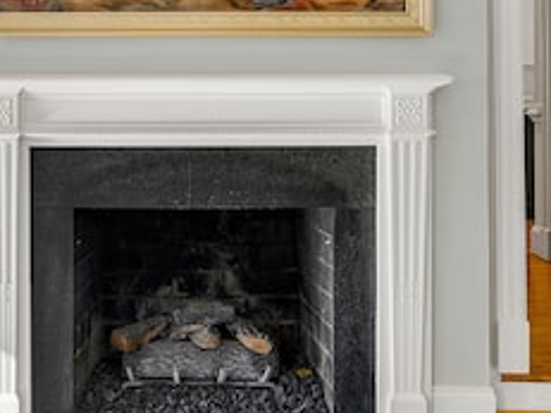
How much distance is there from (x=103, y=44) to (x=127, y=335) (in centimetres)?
115

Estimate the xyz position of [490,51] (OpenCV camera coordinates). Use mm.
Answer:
(767, -560, 3852)

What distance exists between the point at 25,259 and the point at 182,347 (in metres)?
0.75

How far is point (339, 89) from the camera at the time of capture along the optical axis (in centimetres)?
357

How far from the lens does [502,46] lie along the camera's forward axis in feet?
12.7

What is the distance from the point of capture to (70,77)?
349cm

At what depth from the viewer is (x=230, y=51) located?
3.65m

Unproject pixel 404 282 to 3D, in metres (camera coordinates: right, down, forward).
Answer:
(0.43, 0.25, 3.69)

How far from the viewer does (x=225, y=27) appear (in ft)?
11.9

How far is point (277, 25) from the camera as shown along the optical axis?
11.9 feet

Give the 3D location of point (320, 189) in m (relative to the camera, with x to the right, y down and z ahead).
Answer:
(0.15, -0.06, 3.66)

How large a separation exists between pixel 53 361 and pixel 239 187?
87cm

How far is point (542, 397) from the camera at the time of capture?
3.98 metres

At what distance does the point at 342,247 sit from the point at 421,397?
1.84ft

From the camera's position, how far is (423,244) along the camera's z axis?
12.1 ft

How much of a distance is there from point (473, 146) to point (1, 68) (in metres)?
1.66

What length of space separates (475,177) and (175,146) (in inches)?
41.3

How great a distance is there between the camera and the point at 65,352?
3676 millimetres
